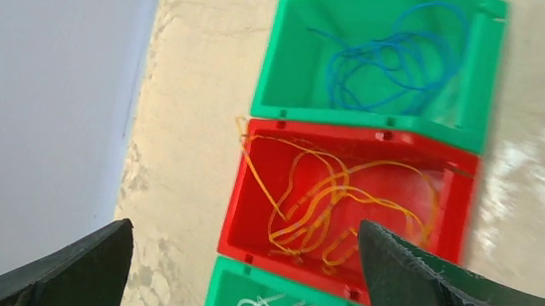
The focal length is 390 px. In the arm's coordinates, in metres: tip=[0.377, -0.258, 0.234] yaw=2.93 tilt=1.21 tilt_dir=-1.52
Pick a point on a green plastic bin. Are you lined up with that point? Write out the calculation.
Green plastic bin: at (357, 12)
Spot straight below the gripper: (402, 257)
Offset right in the image ≈ 0.000 m
Offset up in the image ≈ 0.200 m
Image right, in the arm's axes = (cos(yaw), sin(yaw)) = (cos(2.93), sin(2.93)) = (-0.978, 0.210)
Image up, in the arm's axes = (-sin(yaw), cos(yaw)) = (-0.210, -0.978)
Move = offset right × image right + offset up × image up = 0.000 × (-0.978, 0.210) + 0.200 × (-0.210, -0.978) = (-0.042, -0.196) m
New position = tip + move = (0.377, -0.258) + (-0.042, -0.196) = (0.335, -0.454) m
Length of the move = √((-0.042)² + (-0.196)²) = 0.200 m
Lined up (within 0.02 m)? 0.200 ≥ 0.02, so no
